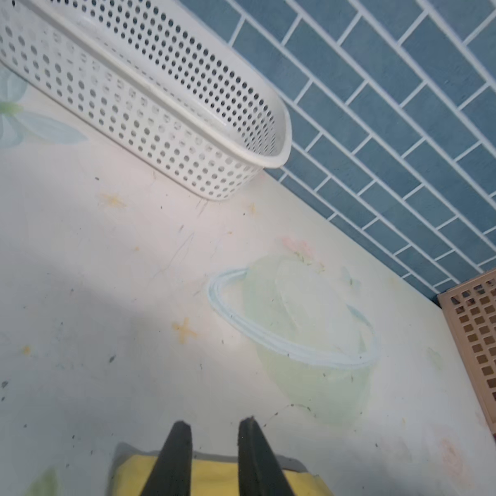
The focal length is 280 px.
**pointing at the white perforated plastic basket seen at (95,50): required horizontal and vertical move
Options: right 10.2 cm and down 13.2 cm | left 10.2 cm and up 13.2 cm | right 10.2 cm and up 13.2 cm | left 10.2 cm and down 13.2 cm**
left 10.2 cm and up 13.2 cm

**If the gripper moves 9.3 cm in the direction it points, is it still short of the white perforated plastic basket, or not?
Options: Yes | No**
Yes

